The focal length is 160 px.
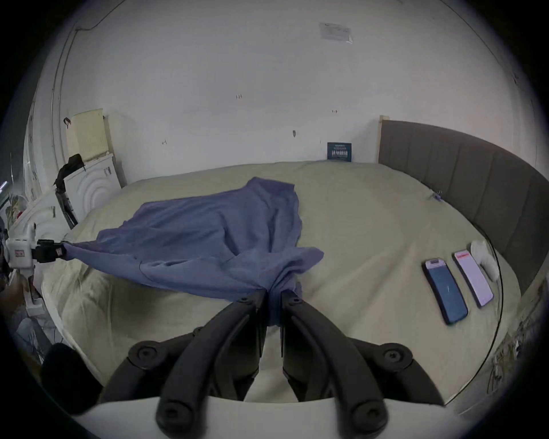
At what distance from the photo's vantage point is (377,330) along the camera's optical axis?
0.16 m

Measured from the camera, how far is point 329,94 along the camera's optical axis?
2.623ft

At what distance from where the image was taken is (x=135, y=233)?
1.191 ft

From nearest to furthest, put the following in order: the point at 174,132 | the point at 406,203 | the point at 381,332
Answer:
the point at 381,332
the point at 406,203
the point at 174,132

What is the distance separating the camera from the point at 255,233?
358mm

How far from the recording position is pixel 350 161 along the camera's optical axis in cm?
102.6

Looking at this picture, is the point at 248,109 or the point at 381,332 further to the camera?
the point at 248,109

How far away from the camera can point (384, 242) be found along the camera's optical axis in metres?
0.30

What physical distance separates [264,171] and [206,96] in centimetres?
70.4

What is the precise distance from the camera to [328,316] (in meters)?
0.20

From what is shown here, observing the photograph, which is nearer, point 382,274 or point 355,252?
point 382,274

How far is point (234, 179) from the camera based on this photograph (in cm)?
73.1

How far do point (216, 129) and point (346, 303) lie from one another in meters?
1.16

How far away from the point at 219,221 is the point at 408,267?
44.0cm

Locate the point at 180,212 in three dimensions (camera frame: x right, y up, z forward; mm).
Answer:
(-291, 22, 449)

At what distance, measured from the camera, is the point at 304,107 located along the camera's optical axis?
33.92 inches

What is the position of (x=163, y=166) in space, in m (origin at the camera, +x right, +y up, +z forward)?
(-0.905, 0.433, 1.078)

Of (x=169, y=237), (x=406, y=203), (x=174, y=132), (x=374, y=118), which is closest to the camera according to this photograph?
(x=169, y=237)

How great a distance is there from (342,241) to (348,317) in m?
0.17

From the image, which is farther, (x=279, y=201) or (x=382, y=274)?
(x=279, y=201)

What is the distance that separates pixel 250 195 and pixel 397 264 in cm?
41.5

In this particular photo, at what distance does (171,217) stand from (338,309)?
0.49m

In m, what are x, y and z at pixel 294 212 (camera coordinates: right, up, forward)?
(0.048, 0.018, 0.402)
